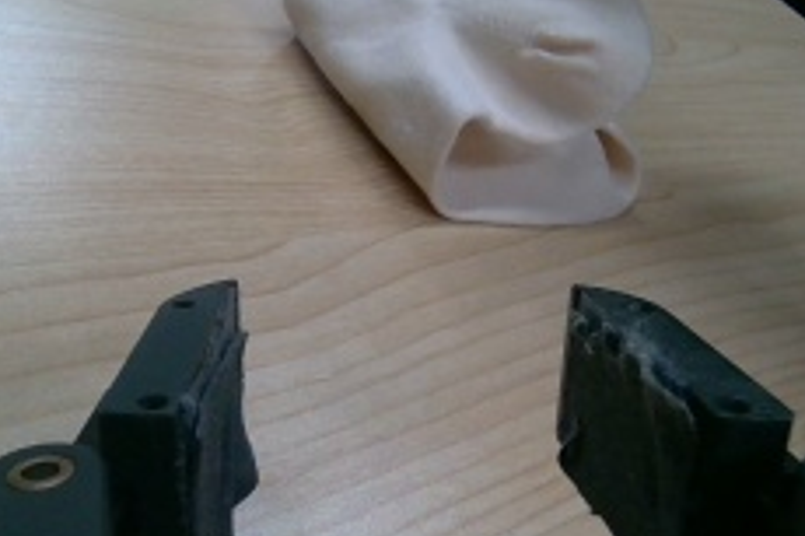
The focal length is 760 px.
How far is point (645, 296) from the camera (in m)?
0.208
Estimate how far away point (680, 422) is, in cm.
7.6
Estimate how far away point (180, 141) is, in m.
0.175
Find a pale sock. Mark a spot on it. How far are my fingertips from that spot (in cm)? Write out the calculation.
Where the fingertips would meet: pixel (394, 383), depth ≈ 11.4 cm
Pale sock: pixel (474, 29), depth ≈ 20.1 cm
Ahead = object depth − fingertip depth = 20.1 − 11.4 = 8.7 cm
Right of the fingertips ≈ 2.9 cm
Down from the fingertips ≈ -8.8 cm
Straight-line distance = √(ahead² + right² + down²) = √(8.7² + 2.9² + (-8.8)²) = 12.7 cm
